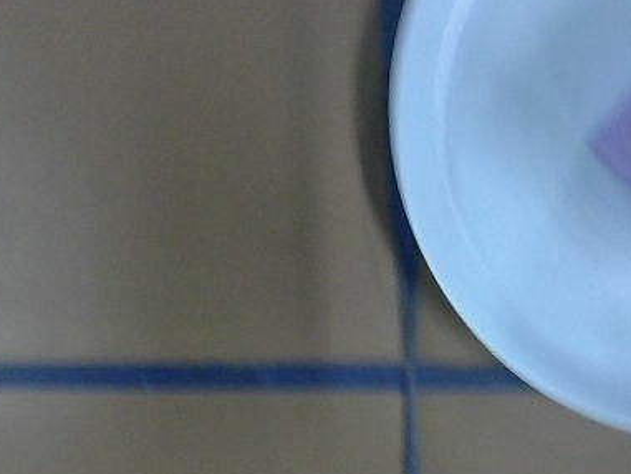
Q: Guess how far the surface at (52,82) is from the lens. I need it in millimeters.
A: 293mm.
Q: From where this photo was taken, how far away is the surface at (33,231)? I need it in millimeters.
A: 299mm.
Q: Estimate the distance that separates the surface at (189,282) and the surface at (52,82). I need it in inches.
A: 3.6in.
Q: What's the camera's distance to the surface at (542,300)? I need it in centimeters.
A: 28.4cm.
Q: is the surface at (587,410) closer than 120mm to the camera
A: No.
